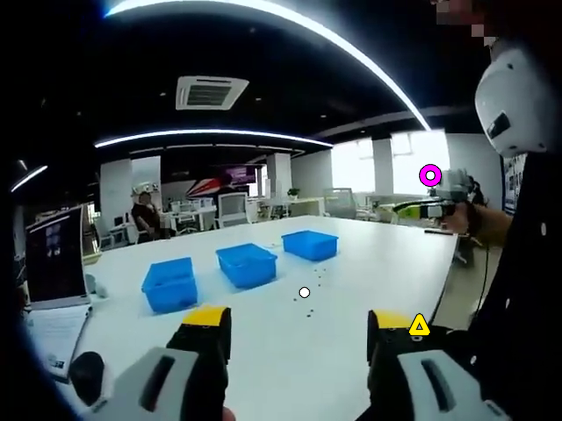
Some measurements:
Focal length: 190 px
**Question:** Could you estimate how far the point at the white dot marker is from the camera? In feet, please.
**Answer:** 1.2 feet.

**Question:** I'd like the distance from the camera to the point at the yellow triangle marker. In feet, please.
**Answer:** 0.7 feet.

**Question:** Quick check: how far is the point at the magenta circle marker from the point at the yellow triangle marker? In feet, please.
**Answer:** 15.3 feet.

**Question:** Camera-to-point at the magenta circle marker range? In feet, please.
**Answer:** 11.3 feet.

